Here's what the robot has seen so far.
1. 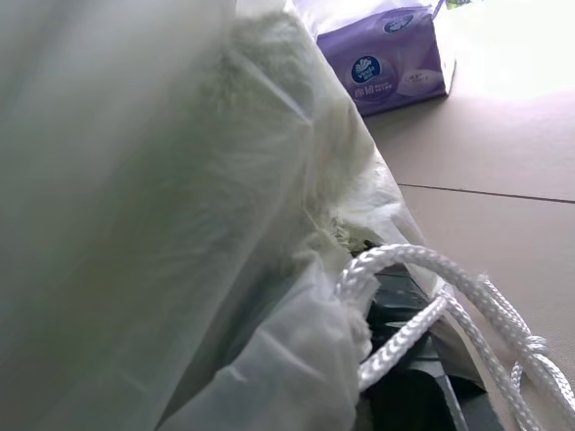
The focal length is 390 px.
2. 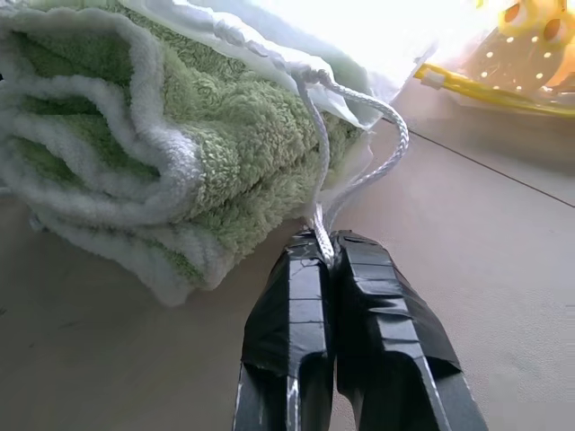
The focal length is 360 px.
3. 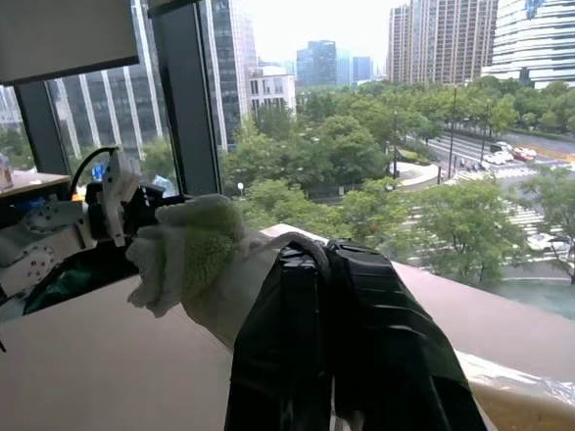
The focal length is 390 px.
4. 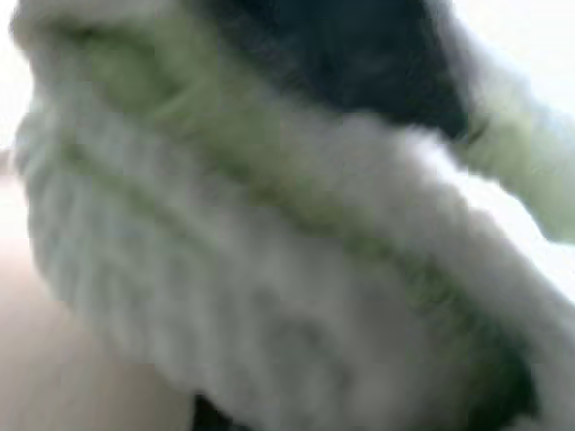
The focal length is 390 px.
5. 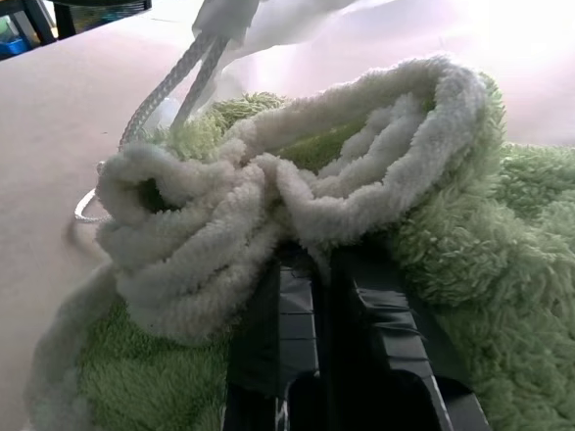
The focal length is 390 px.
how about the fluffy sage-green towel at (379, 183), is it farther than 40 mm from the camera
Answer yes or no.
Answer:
yes
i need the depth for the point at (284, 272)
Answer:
approx. 69 mm
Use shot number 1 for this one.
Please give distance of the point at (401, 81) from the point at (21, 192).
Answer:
approx. 365 mm
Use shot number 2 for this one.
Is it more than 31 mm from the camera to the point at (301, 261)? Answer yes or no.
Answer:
yes
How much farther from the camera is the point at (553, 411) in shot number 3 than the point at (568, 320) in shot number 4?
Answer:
274 mm
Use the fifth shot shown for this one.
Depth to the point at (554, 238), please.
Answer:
approx. 78 mm
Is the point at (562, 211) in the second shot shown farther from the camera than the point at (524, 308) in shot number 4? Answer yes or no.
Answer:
yes
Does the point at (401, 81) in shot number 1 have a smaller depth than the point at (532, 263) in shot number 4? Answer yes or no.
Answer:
no
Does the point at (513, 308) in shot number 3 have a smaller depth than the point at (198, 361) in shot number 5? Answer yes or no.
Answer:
no
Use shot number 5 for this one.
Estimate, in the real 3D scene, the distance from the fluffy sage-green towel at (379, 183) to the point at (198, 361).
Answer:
approx. 53 mm
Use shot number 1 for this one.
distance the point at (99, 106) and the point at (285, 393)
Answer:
approx. 76 mm
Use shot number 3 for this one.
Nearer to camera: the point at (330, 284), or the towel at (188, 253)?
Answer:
the point at (330, 284)
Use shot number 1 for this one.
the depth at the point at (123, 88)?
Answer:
approx. 93 mm
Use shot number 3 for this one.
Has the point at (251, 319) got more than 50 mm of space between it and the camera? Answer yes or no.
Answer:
yes
